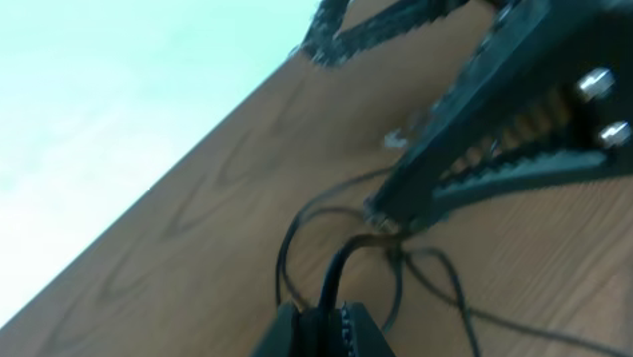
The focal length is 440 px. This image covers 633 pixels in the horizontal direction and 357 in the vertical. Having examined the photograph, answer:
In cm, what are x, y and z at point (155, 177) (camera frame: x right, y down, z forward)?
(-23.7, -0.2, 64.3)

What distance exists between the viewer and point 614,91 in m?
0.10

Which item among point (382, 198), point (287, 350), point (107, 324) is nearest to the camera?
point (287, 350)

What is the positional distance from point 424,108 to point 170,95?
13.54 inches

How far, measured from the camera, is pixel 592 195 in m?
0.39

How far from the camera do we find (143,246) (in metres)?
0.58

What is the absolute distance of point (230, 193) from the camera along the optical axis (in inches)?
22.54

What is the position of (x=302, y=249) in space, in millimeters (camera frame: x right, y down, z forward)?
(-15, 78, 478)

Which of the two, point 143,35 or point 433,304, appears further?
point 143,35

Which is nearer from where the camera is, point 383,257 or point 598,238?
point 598,238

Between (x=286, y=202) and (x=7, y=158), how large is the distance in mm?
331

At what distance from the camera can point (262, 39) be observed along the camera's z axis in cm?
65.8

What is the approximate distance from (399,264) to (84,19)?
0.45m

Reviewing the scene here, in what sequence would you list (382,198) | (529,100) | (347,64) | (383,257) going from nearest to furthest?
(529,100)
(382,198)
(383,257)
(347,64)

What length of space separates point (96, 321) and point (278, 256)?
0.810ft

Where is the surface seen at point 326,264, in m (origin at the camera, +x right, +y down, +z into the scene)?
(0.011, 0.089, 0.455)

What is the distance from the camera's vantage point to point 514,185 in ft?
0.41

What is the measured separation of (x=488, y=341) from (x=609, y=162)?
0.28 metres

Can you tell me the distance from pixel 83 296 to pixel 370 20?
0.54 metres

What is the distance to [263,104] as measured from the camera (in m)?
0.66

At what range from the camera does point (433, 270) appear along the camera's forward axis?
0.41m

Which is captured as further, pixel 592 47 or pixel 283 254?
pixel 283 254

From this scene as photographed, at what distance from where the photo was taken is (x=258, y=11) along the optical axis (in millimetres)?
634
